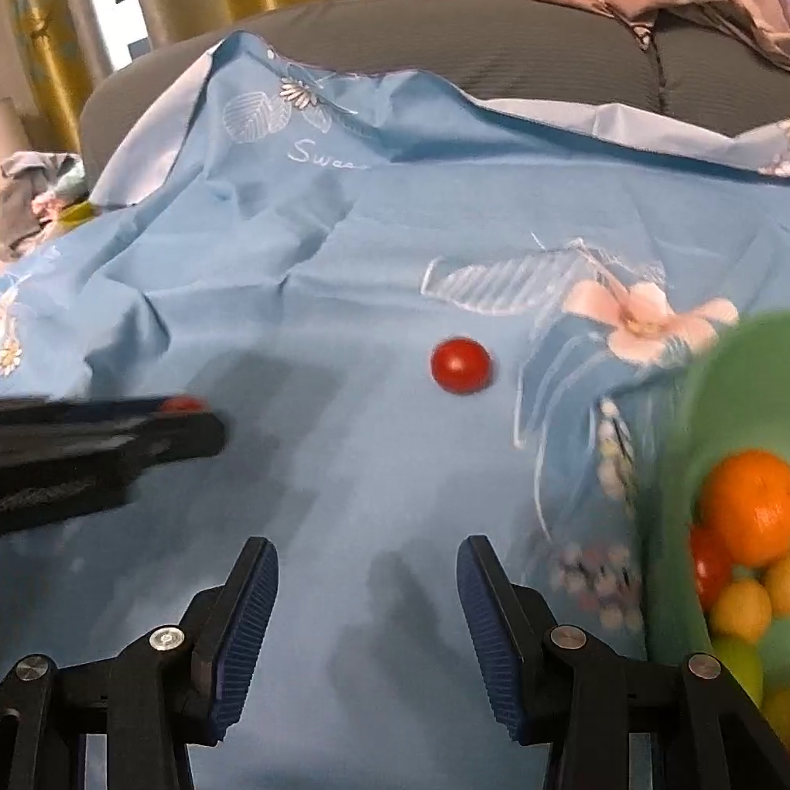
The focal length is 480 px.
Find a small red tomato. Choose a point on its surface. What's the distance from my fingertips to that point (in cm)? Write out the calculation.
Where the fingertips would meet: pixel (375, 556), depth ~ 12.9 cm
Small red tomato: pixel (461, 367), depth ~ 22.0 cm
Forward = object depth - fingertip depth = 22.0 - 12.9 = 9.1 cm
Right of the fingertips ~ 4.1 cm
Down from the fingertips ~ -6.4 cm
Distance = sqrt(forward**2 + right**2 + down**2) = sqrt(9.1**2 + 4.1**2 + (-6.4)**2) = 11.9 cm
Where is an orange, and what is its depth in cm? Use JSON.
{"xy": [754, 493], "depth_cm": 13.0}
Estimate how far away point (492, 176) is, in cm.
39.5
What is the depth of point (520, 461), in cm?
20.2
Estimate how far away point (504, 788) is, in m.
0.112
